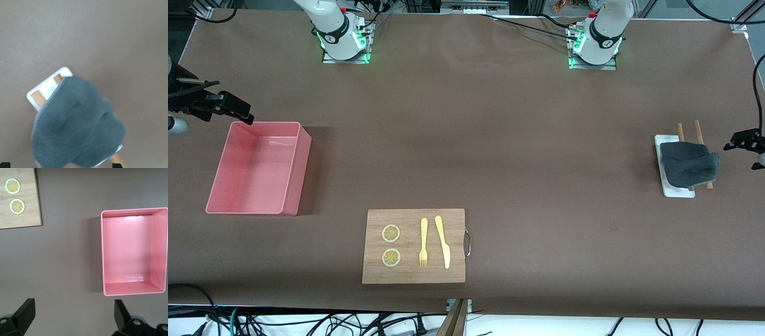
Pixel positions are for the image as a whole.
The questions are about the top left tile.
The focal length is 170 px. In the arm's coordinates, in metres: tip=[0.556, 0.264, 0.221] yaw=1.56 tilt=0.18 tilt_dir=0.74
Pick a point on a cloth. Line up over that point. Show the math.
Cloth: pixel (76, 127)
Spot straight below the gripper: (57, 128)
Offset right in the image: about 0.028 m
Offset up in the image: about 0.000 m
Image right, in the arm's axes = (cos(yaw), sin(yaw)) = (cos(1.56), sin(1.56)) = (0.011, 1.000)
Image up, in the arm's axes = (-sin(yaw), cos(yaw)) = (-1.000, 0.011)
Move = offset right * image right + offset up * image up = 0.028 * (0.011, 1.000) + 0.000 * (-1.000, 0.011) = (0.000, 0.028) m
New position = tip + move = (0.556, 0.264) + (0.000, 0.028) = (0.556, 0.292) m
Length of the move = sqrt(0.000^2 + 0.028^2) = 0.028 m
Lined up before the move (within 0.02 m)? 0.028 >= 0.02, so no
